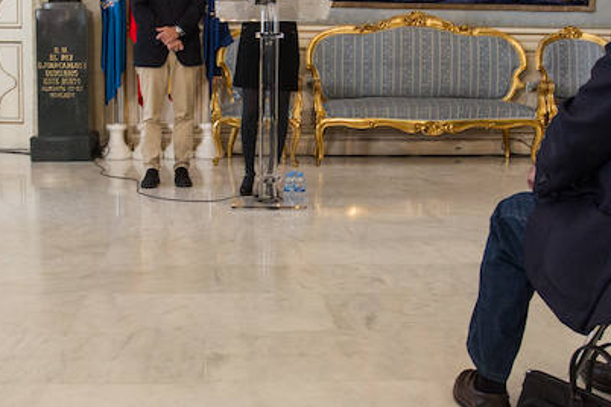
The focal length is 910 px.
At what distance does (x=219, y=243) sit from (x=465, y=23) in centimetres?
393

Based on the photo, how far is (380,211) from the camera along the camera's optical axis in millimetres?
4735

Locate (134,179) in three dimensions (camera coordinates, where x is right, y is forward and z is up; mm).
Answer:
(-1089, 5743, 150)

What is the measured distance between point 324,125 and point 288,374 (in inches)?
161

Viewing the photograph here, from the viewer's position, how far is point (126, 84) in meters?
6.83

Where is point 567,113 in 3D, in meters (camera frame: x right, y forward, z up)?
(0.47, 1.66, 0.16)

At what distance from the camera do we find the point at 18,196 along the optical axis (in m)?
5.02

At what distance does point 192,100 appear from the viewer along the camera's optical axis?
5611 mm

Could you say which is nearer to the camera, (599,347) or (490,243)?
(599,347)

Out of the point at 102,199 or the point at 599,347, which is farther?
the point at 102,199

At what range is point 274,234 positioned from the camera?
13.5 ft

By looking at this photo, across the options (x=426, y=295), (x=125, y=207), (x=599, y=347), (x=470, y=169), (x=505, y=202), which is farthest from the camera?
(x=470, y=169)

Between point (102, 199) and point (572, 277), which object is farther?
point (102, 199)

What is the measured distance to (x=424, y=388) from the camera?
239 centimetres

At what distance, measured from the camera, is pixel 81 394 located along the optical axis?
2.28 metres

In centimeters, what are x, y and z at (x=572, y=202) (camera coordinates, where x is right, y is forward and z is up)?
(51, 177, 0)

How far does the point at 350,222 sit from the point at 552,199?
2636mm

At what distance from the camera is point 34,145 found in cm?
651

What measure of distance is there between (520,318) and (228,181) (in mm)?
3681

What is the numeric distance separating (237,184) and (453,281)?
2343mm

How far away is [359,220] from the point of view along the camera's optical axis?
448 cm

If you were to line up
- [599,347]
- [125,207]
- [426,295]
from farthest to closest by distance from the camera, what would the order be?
[125,207] > [426,295] > [599,347]

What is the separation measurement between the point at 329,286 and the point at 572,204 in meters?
1.62
